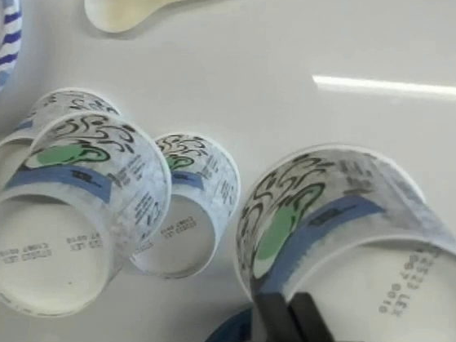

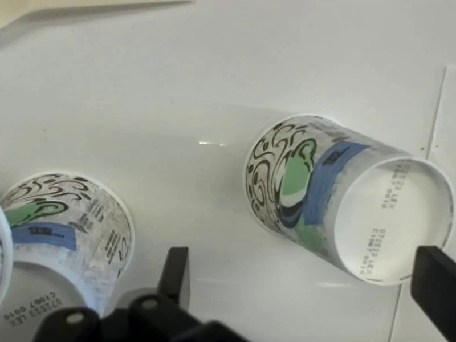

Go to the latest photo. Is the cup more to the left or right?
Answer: Right.
